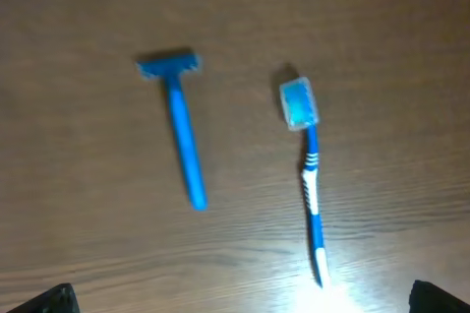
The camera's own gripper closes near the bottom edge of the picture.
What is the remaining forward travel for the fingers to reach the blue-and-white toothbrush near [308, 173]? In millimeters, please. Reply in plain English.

Only counting the approach direction, the blue-and-white toothbrush near [308, 173] is forward of the fingertip plane by 174 millimeters.

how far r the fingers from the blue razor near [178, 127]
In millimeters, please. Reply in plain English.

The separation between the fingertips and the blue razor near [178, 127] measures 166 millimeters.

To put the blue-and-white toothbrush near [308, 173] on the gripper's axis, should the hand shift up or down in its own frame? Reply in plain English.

In the end effector's frame, pointing straight at the blue-and-white toothbrush near [308, 173] requires the gripper to move down.

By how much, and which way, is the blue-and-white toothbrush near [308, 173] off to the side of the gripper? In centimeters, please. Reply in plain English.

Centering the tool tip on the blue-and-white toothbrush near [308, 173] calls for a sideways translation of 5.8 centimeters to the right.

